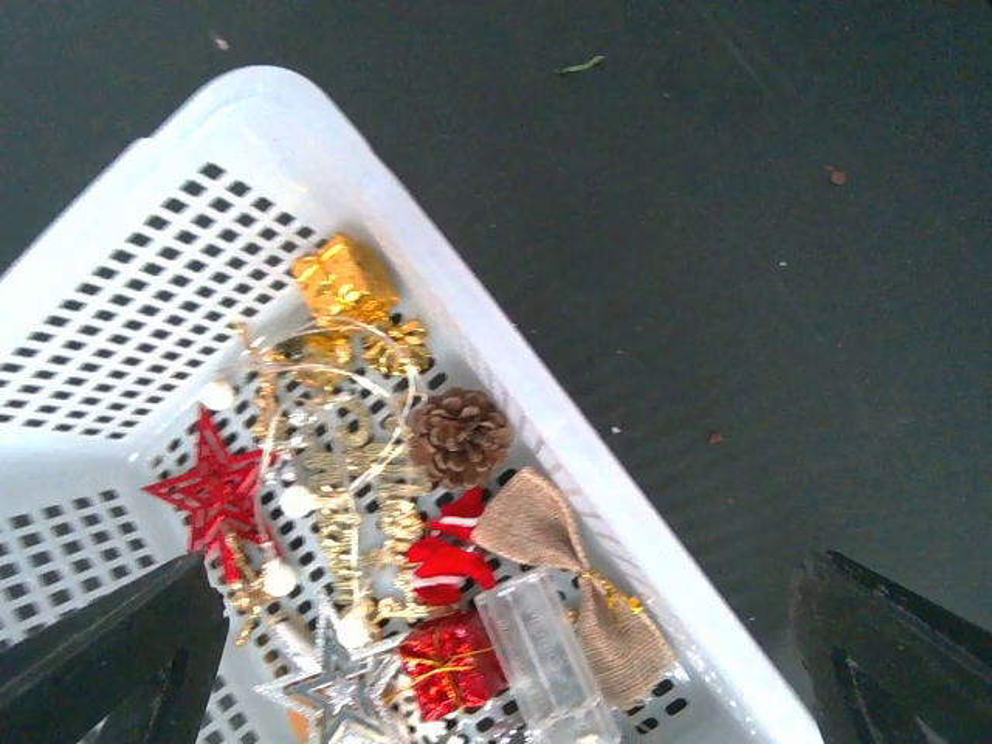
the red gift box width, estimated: 4 centimeters
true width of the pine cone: 4 centimeters
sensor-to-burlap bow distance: 27 centimeters
